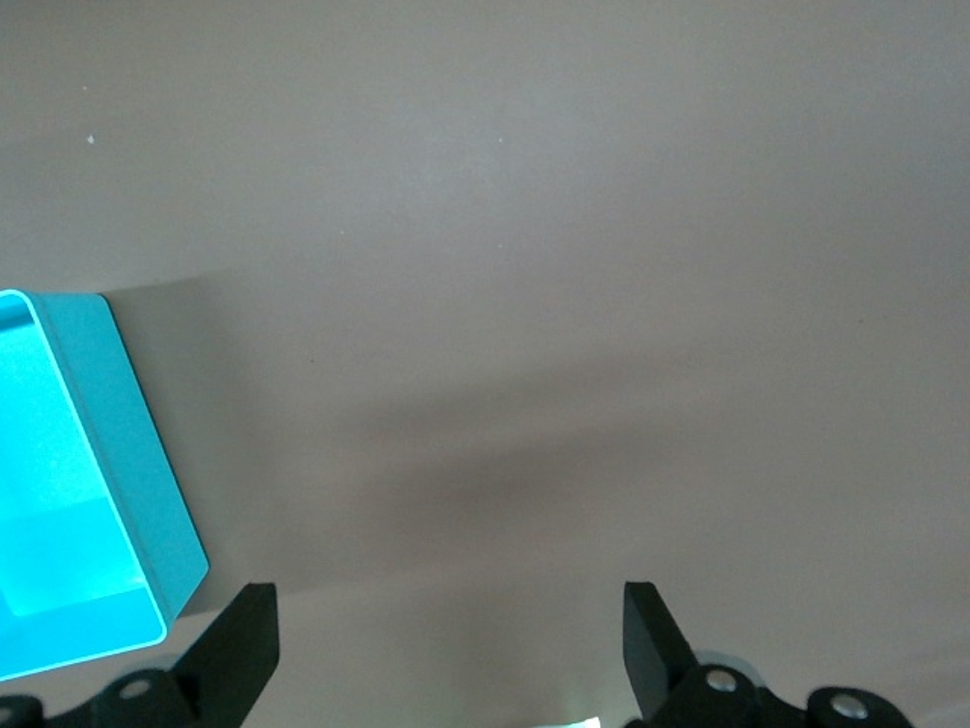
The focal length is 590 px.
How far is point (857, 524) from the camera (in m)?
0.592
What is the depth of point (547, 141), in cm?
51.5
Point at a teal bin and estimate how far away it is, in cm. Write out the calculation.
Pixel: (102, 557)
Edges: (103, 299), (103, 655)
Size in pixels = 655 − 299 = 356 px
Real size ≈ 33.2 cm
Distance = focal length × real size ÷ size in pixels = 590 × 33.2 ÷ 356 = 55.0 cm
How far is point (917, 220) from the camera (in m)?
0.526
